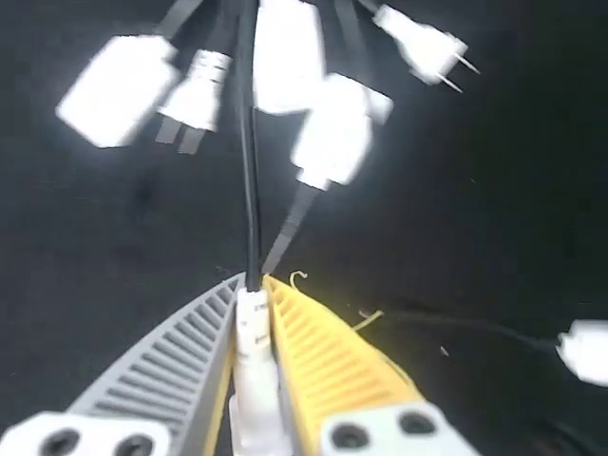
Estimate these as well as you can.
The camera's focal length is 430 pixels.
From the lens, the pronged plug @ <195, 100> is about 0.217 m away.
Between point <556, 85> and the pronged plug @ <195, 100>, the distance is 0.184 m.
Along the camera's viewing axis, point <353, 256> is 0.245 m out.
